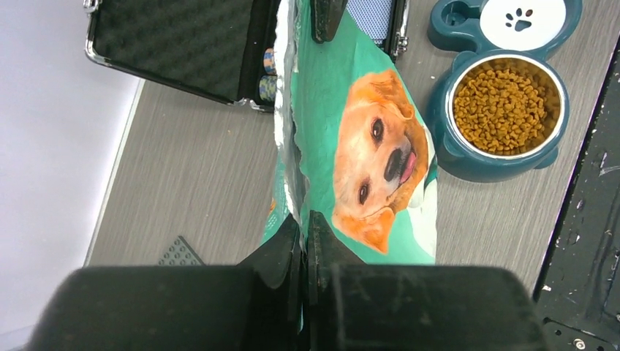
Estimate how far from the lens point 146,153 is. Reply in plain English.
Its depth is about 0.592 m.

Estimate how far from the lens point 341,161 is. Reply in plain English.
Its depth is about 0.168 m.

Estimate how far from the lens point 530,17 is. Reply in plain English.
Its depth is about 0.389 m.

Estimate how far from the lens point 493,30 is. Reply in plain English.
Its depth is about 0.399 m.

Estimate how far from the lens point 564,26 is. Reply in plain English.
Its depth is about 0.369 m.

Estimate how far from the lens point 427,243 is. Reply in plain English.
Its depth is about 0.263 m.

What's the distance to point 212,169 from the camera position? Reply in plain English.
Close to 0.542 m.

